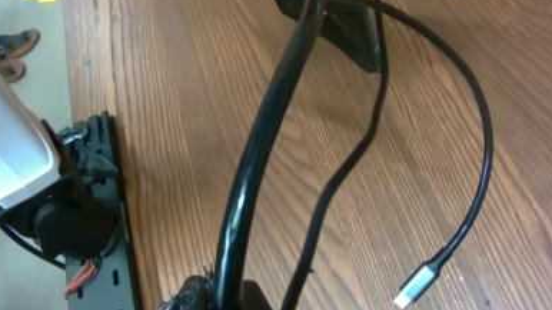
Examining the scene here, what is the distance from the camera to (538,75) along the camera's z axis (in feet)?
1.497

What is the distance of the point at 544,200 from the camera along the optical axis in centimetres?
41.1

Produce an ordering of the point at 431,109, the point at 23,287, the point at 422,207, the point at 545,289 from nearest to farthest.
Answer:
the point at 545,289 < the point at 422,207 < the point at 431,109 < the point at 23,287

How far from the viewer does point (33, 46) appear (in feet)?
6.536

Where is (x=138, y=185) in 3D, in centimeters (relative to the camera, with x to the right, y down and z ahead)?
(-15.6, 3.4, 51.4)

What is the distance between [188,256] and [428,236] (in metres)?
0.227

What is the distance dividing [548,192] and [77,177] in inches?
15.47

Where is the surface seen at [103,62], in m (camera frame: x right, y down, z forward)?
(-0.235, -0.127, 0.607)

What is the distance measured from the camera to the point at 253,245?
45.3 cm

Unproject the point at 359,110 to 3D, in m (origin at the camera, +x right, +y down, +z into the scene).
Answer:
(0.084, -0.046, 0.485)

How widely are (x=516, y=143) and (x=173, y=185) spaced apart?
0.337m

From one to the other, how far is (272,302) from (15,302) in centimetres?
135.7

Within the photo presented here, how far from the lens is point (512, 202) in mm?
416

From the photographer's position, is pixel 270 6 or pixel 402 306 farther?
pixel 270 6

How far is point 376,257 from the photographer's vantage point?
42.3 centimetres

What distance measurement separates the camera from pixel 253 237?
45.6 centimetres

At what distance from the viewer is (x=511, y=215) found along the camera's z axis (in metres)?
0.412

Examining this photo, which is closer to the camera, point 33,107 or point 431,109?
point 431,109

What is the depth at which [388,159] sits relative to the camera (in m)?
0.457

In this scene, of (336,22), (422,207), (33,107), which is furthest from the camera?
(33,107)

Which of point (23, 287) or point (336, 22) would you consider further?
point (23, 287)

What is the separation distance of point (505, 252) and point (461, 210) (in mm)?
46

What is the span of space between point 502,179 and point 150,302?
1.133 ft
